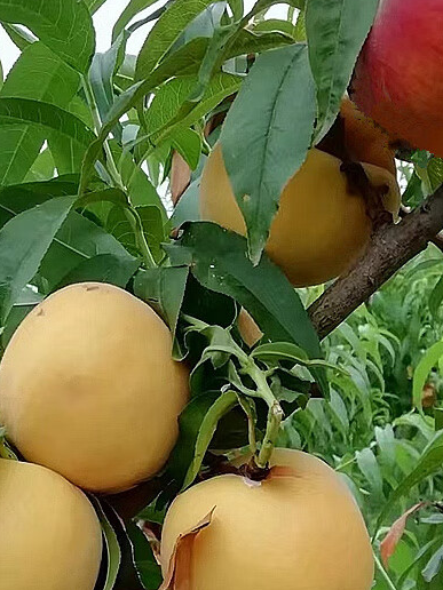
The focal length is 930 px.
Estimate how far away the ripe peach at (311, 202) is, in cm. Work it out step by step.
Edge pixels: (202, 219), (394, 153)
Real size ≈ 7.9 cm
Size in the image = √((394 - 202)² + (219 - 153)²) = 203 px
Distance = focal length · real size / size in the image = 930 · 7.9 / 203 = 36.2 cm
